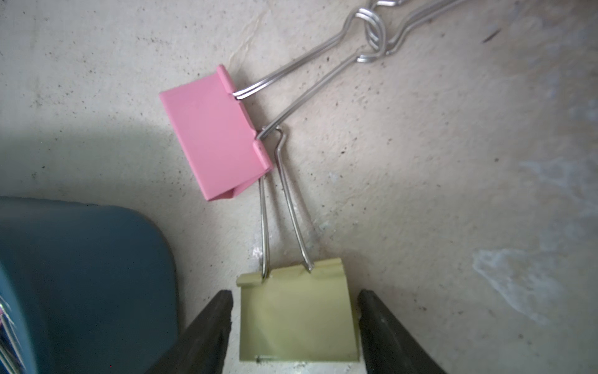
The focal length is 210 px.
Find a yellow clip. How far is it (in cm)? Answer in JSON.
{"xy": [297, 320], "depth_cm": 8.8}
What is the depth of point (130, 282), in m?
0.097
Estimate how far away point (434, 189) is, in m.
0.087
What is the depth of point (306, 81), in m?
0.099
